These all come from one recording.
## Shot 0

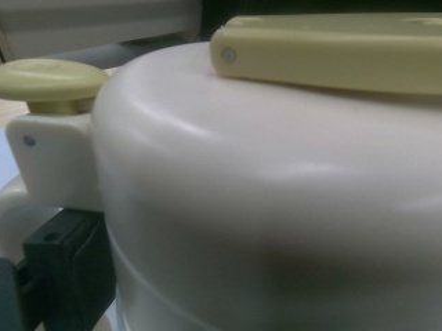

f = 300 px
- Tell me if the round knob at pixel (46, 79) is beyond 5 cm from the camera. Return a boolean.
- True
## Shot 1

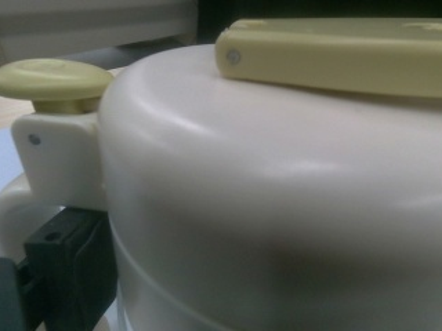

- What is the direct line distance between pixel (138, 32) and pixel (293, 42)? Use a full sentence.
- The distance from pixel (138, 32) to pixel (293, 42) is 148.8 cm.
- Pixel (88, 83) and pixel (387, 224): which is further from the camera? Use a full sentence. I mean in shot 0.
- Measured from the camera, the farther of pixel (88, 83) and pixel (387, 224) is pixel (88, 83).
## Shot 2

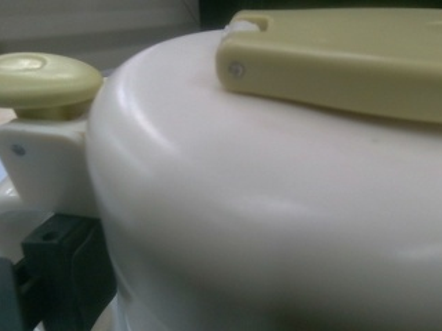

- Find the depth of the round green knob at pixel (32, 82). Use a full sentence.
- In this image, the depth of the round green knob at pixel (32, 82) is roughly 7.1 cm.
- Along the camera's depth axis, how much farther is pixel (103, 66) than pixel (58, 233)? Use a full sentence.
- With pixel (58, 233) set to zero depth, pixel (103, 66) sits at 130.7 cm.
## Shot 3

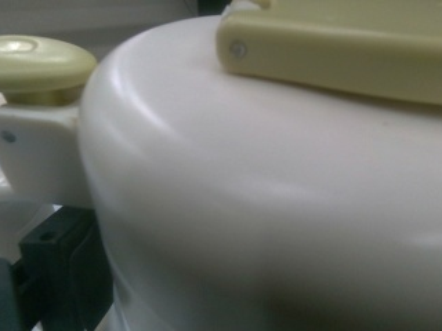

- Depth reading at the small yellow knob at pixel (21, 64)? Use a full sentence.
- From the viewpoint of this photo, the small yellow knob at pixel (21, 64) is 7.3 cm away.
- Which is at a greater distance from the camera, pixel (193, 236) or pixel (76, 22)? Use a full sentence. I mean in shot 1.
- As for pixel (193, 236) and pixel (76, 22), the farther away is pixel (76, 22).
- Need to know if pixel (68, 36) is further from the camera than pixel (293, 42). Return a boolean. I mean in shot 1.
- True
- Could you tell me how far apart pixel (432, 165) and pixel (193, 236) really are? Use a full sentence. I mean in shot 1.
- A straight line from pixel (432, 165) to pixel (193, 236) would be 4.2 cm long.
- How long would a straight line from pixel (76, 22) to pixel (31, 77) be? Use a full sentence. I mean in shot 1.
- The real-world distance between pixel (76, 22) and pixel (31, 77) is approximately 139.2 cm.
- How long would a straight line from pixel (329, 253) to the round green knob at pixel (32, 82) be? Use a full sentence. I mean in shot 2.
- Measured in 3D, the distance from pixel (329, 253) to the round green knob at pixel (32, 82) is 7.2 cm.
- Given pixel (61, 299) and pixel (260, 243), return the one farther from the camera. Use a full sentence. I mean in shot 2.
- Comparing pixel (260, 243) and pixel (61, 299), the more distant object is pixel (61, 299).
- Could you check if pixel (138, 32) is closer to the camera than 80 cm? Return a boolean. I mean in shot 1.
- False
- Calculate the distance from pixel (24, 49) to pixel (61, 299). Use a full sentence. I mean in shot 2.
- A straight line from pixel (24, 49) to pixel (61, 299) would be 137.9 cm long.
